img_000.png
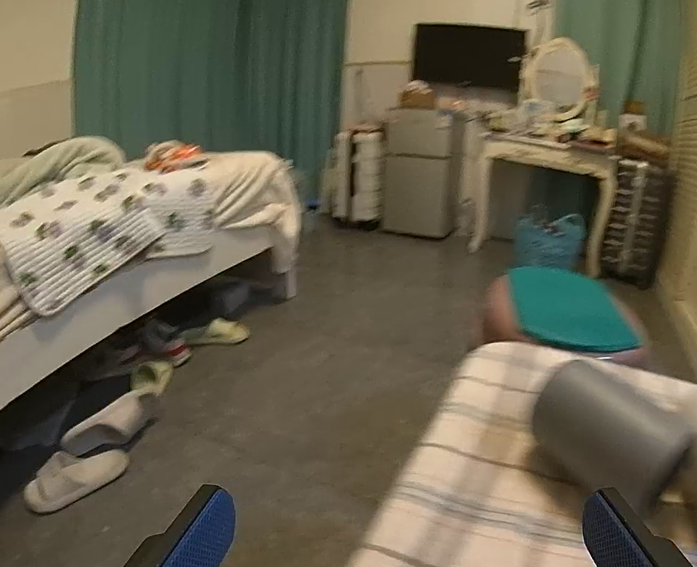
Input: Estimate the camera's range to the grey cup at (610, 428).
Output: approx. 0.7 feet
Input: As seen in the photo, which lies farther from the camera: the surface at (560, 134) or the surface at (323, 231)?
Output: the surface at (323, 231)
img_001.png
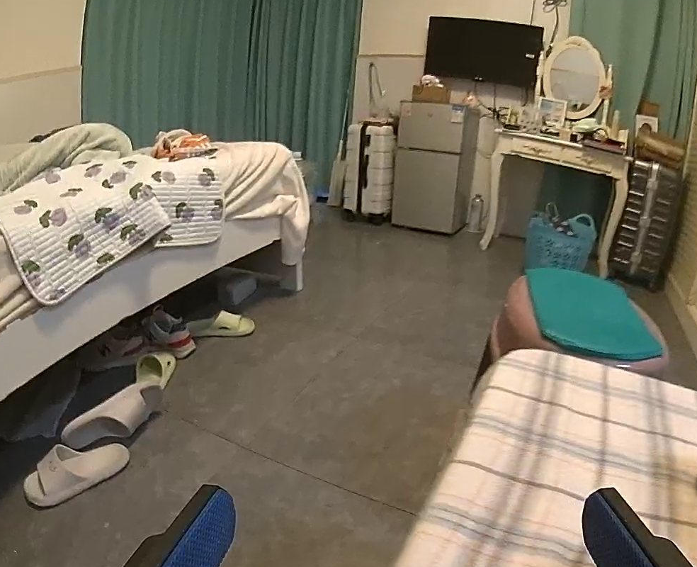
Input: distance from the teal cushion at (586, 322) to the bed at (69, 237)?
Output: approx. 3.4 feet
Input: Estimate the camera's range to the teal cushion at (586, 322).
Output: approx. 1.8 feet
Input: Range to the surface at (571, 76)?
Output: approx. 7.2 feet
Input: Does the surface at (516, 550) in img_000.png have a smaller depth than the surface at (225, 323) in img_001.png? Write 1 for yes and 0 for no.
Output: 1
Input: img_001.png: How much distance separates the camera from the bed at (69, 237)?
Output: approx. 2.8 feet
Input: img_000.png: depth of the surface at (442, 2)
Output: approx. 8.2 feet
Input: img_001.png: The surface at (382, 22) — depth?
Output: approx. 9.0 feet
